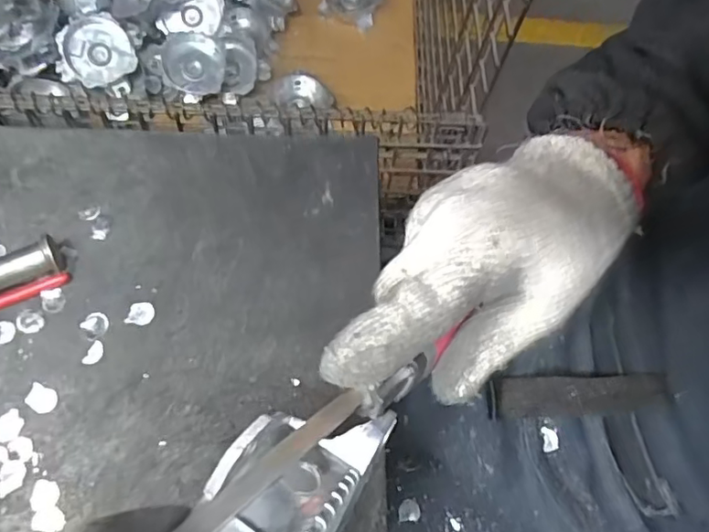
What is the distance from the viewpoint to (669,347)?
1.011 feet

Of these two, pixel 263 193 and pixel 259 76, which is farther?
pixel 259 76

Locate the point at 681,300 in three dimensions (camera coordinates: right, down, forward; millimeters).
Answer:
(171, 18, 302)

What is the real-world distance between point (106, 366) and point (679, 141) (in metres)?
0.35

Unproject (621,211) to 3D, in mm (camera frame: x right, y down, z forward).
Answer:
(132, -27, 283)

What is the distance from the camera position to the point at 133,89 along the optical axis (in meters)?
1.13

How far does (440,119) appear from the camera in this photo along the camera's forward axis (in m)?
0.77

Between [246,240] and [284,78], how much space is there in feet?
3.03

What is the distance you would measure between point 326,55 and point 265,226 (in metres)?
1.00

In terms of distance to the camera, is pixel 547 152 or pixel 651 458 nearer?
pixel 547 152

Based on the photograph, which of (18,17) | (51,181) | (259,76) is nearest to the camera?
(51,181)

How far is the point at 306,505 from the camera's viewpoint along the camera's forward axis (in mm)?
199

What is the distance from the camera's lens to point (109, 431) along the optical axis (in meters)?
0.33

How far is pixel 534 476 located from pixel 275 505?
0.693ft

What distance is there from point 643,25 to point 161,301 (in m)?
0.35

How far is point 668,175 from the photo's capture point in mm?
301

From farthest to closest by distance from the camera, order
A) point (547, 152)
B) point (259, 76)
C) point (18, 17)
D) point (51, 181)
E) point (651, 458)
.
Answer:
point (259, 76), point (18, 17), point (51, 181), point (651, 458), point (547, 152)

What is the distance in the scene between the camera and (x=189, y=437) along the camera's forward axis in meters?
0.33

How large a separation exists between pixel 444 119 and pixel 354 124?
123 millimetres

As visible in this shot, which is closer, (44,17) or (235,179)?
(235,179)

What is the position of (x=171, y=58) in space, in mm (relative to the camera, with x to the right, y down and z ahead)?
(-377, -426, 1130)

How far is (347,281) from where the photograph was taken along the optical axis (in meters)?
0.37

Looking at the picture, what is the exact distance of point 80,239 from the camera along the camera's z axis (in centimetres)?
37.2
